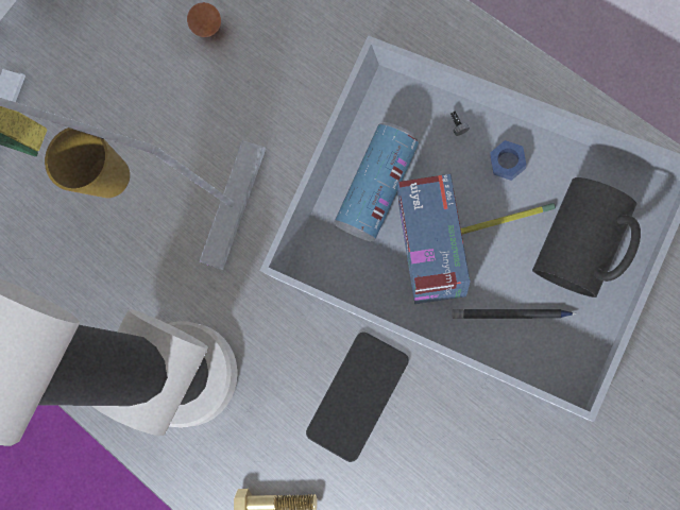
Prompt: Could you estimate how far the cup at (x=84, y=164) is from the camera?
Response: 101.1 cm

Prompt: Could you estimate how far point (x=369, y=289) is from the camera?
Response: 111.9 cm

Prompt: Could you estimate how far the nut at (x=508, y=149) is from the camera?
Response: 109.9 cm

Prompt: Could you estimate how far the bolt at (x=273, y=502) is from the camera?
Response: 108.0 cm

